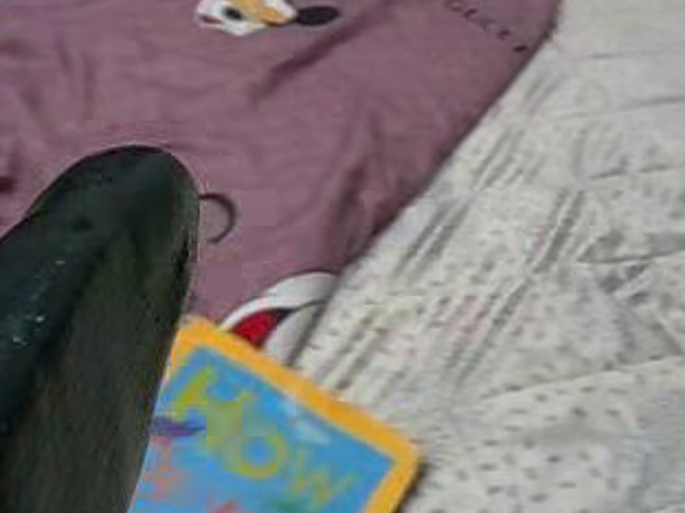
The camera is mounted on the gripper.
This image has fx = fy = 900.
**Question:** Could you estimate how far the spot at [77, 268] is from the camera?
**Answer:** 0.073m.

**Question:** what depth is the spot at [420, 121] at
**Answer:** 0.713m.

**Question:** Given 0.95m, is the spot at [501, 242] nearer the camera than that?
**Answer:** Yep.

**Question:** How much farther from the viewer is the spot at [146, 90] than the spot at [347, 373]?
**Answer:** 0.171m.

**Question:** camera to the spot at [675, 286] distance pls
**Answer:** 0.617m.

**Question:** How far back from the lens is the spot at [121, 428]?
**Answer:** 0.086m.

